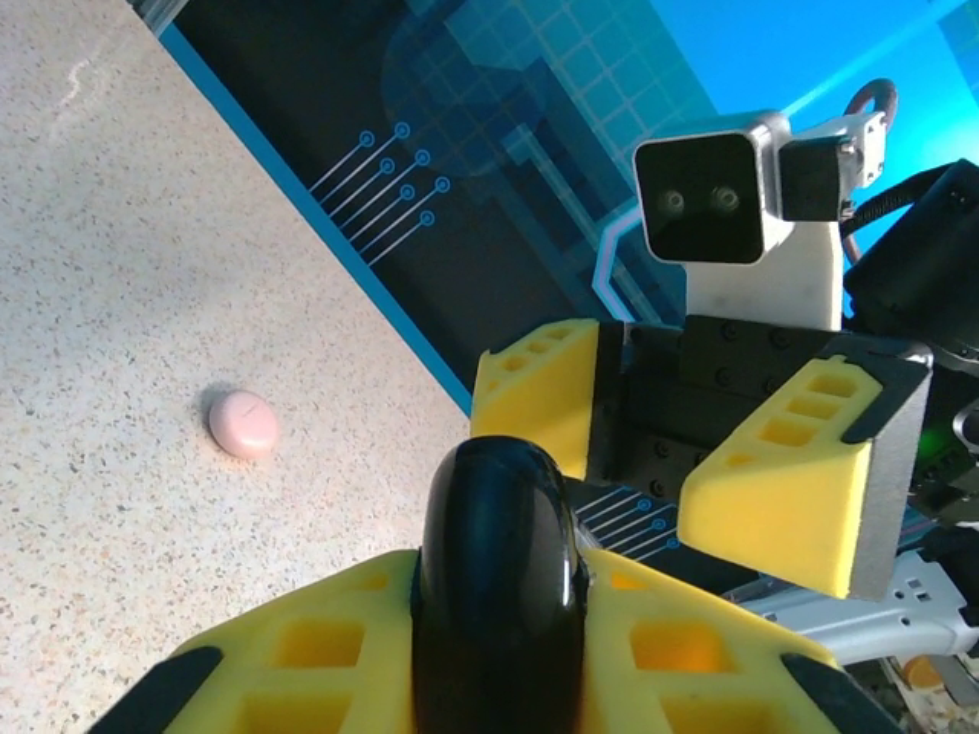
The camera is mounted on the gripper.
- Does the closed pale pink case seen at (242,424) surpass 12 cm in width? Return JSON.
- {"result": false}
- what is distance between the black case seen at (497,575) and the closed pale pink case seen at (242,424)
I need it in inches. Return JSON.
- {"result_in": 14.5}
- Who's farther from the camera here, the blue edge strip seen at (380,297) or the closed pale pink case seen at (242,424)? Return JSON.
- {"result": "blue edge strip"}
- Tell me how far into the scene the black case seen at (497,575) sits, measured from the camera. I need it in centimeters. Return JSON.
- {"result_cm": 6.9}
